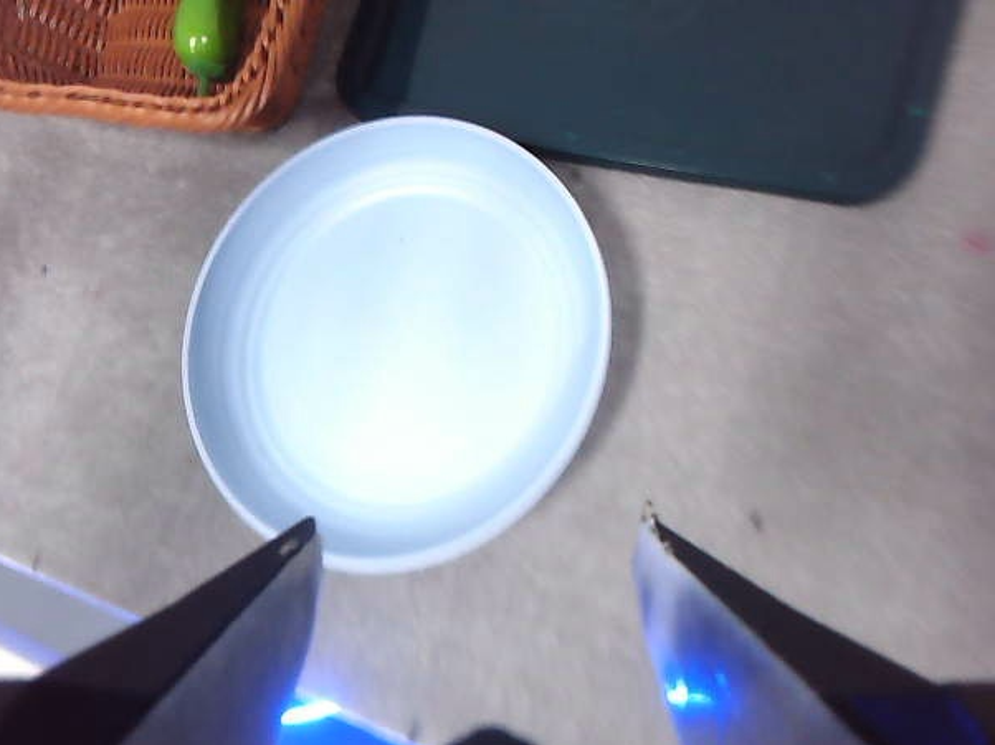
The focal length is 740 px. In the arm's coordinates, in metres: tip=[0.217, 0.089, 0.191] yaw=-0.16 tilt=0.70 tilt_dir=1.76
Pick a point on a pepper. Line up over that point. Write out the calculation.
Pepper: at (207, 25)
Where the gripper would land: (595, 576)
Error right in the image: about -0.174 m
Error up in the image: about 0.260 m
Image right, in the arm's axes = (cos(yaw), sin(yaw)) = (cos(-0.16), sin(-0.16)) = (0.987, -0.159)
Image up, in the arm's axes = (-sin(yaw), cos(yaw)) = (0.159, 0.987)
Move = error right * image right + error up * image up = -0.174 * (0.987, -0.159) + 0.260 * (0.159, 0.987) = (-0.130, 0.284) m
Target = tip + move = (0.217, 0.089) + (-0.130, 0.284) = (0.087, 0.373) m
Distance to move = sqrt((-0.130)^2 + 0.284^2) = 0.312 m
Lined up before the move (within 0.02 m)? 0.312 >= 0.02, so no
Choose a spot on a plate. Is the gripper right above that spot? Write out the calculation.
Plate: at (397, 331)
Where the gripper would land: (595, 576)
Error right in the image: about -0.088 m
Error up in the image: about 0.110 m
Image right, in the arm's axes = (cos(yaw), sin(yaw)) = (cos(-0.16), sin(-0.16)) = (0.987, -0.159)
Image up, in the arm's axes = (-sin(yaw), cos(yaw)) = (0.159, 0.987)
Move = error right * image right + error up * image up = -0.088 * (0.987, -0.159) + 0.110 * (0.159, 0.987) = (-0.069, 0.123) m
Target = tip + move = (0.217, 0.089) + (-0.069, 0.123) = (0.148, 0.212) m
Distance to move = sqrt((-0.069)^2 + 0.123^2) = 0.141 m
Lined up (within 0.02 m)? 0.141 >= 0.02, so no
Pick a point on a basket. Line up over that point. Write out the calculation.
Basket: at (96, 58)
Where the gripper would land: (595, 576)
Error right in the image: about -0.271 m
Error up in the image: about 0.286 m
Image right, in the arm's axes = (cos(yaw), sin(yaw)) = (cos(-0.16), sin(-0.16)) = (0.987, -0.159)
Image up, in the arm's axes = (-sin(yaw), cos(yaw)) = (0.159, 0.987)
Move = error right * image right + error up * image up = -0.271 * (0.987, -0.159) + 0.286 * (0.159, 0.987) = (-0.222, 0.325) m
Target = tip + move = (0.217, 0.089) + (-0.222, 0.325) = (-0.005, 0.414) m
Distance to move = sqrt((-0.222)^2 + 0.325^2) = 0.394 m
Lined up before the move (within 0.02 m)? 0.394 >= 0.02, so no
